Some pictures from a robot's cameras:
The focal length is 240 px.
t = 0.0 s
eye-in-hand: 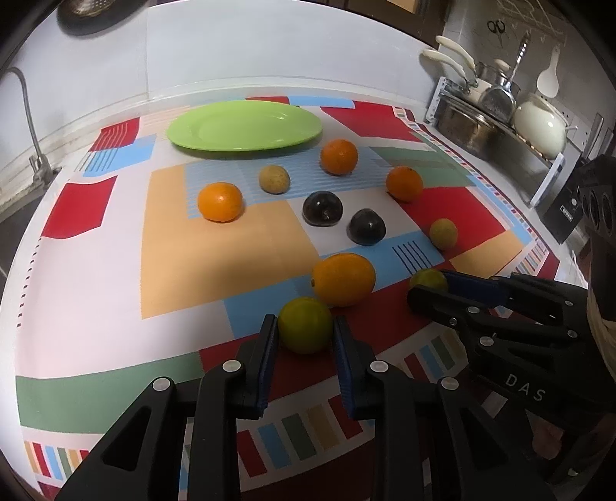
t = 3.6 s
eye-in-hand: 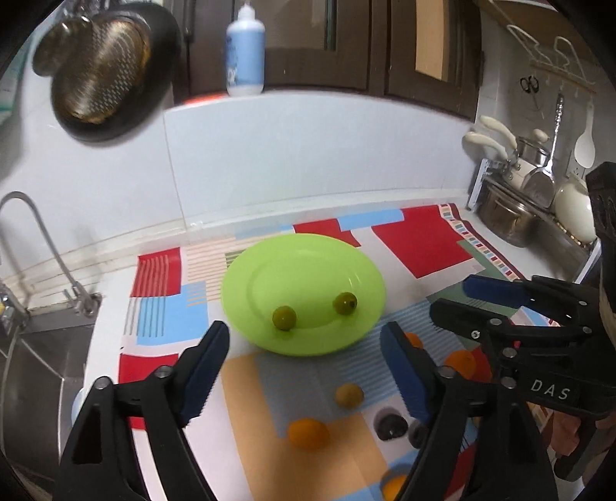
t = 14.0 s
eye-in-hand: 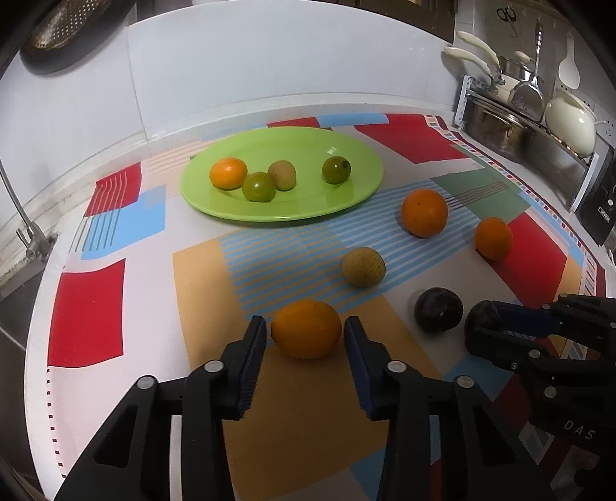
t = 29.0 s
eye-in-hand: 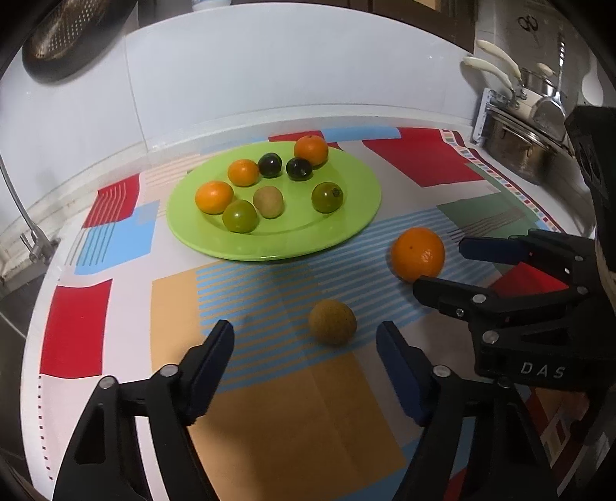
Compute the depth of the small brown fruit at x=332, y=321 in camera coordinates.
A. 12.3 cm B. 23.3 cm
A
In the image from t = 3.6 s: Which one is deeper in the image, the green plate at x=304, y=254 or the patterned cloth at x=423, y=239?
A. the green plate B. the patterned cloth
B
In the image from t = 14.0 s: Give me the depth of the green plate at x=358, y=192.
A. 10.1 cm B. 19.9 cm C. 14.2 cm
B
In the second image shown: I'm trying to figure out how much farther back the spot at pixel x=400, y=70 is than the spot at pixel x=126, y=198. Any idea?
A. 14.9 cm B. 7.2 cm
B
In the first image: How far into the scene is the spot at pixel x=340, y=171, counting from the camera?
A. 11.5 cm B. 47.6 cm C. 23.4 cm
C
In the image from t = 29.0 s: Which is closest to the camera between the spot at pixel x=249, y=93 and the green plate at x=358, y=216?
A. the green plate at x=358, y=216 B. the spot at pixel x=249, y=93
A
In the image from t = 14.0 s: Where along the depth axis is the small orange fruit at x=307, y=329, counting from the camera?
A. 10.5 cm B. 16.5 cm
A
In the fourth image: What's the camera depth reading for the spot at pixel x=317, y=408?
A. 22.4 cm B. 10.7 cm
B
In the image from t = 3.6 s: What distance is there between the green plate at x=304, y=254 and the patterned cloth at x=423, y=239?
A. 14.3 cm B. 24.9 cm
B
